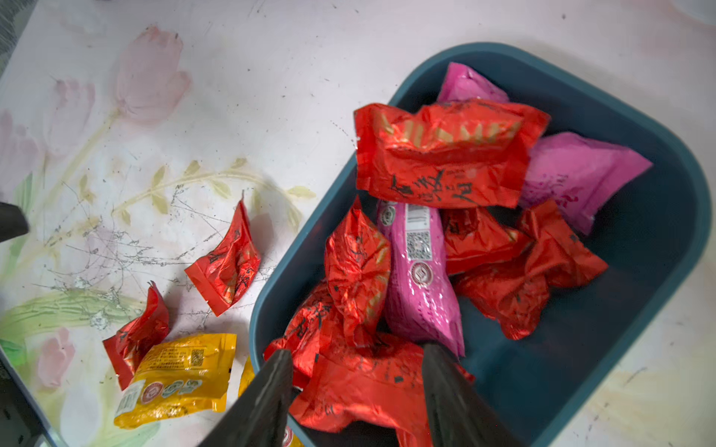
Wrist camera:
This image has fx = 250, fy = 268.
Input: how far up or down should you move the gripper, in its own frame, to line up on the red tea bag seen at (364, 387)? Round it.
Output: 4 cm down
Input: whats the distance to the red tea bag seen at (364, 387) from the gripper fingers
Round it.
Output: 5 cm
